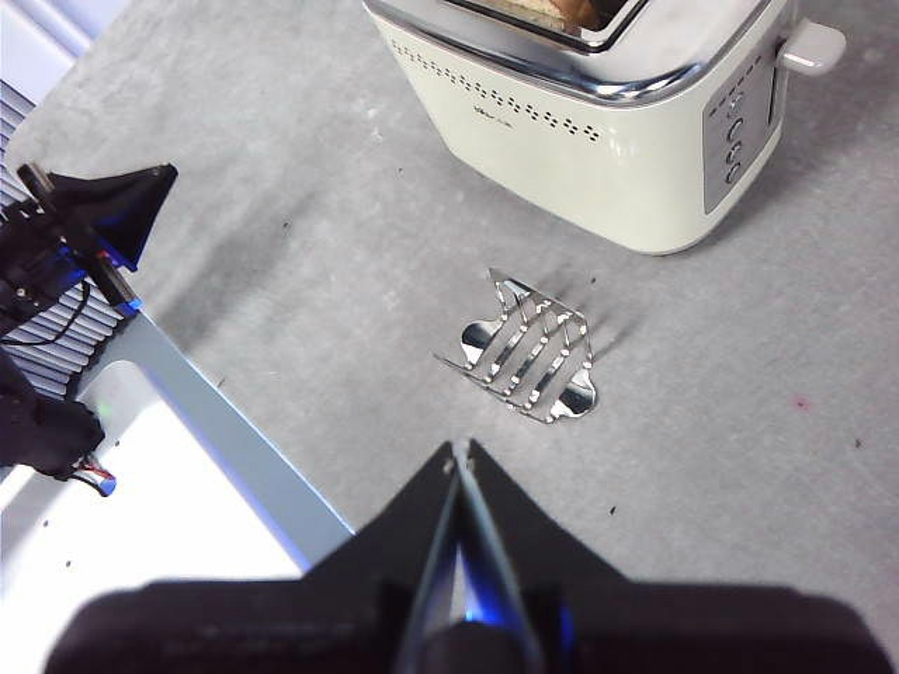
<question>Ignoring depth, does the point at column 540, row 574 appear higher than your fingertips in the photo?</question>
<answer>No.</answer>
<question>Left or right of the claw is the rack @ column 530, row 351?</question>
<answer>Right, as far as I can tell.</answer>
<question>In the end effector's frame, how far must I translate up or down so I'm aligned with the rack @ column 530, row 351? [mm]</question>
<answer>You'd move 108 mm down.</answer>
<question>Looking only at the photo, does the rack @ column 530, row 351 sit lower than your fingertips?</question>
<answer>No.</answer>
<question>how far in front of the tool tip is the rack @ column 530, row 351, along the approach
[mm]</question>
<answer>324 mm more.</answer>
